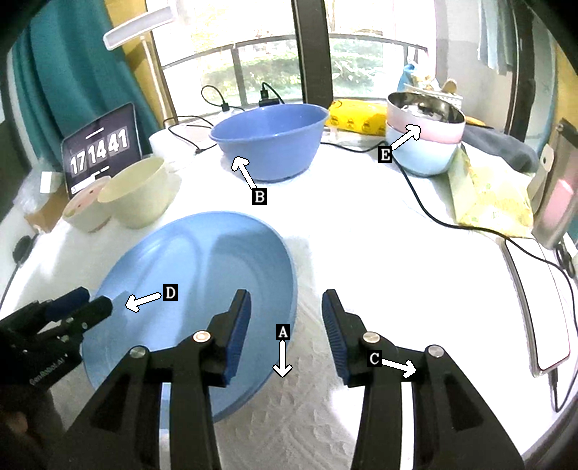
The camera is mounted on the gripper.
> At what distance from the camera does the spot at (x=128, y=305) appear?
16.6 centimeters
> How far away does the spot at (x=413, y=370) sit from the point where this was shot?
6.1 centimeters
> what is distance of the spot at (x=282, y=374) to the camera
13.0 centimeters
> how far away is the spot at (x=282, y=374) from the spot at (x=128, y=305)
15.5 centimeters
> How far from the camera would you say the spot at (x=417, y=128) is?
21.0 centimeters
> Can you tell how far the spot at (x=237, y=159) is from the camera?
26.0 centimeters
